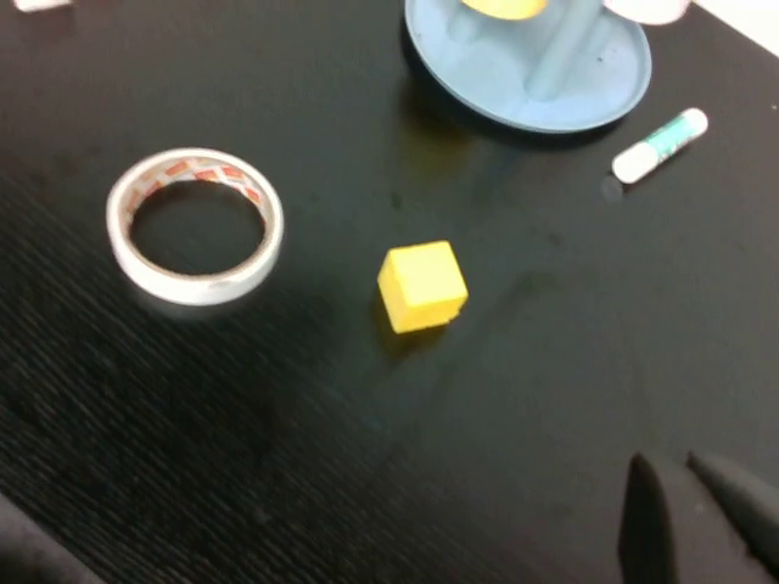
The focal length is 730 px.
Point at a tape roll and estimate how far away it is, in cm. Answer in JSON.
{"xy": [168, 167], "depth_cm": 39.4}
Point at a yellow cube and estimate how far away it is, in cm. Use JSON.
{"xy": [422, 288], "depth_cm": 37.7}
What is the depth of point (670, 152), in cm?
49.4
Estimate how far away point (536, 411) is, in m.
0.398
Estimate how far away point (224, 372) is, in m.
0.368
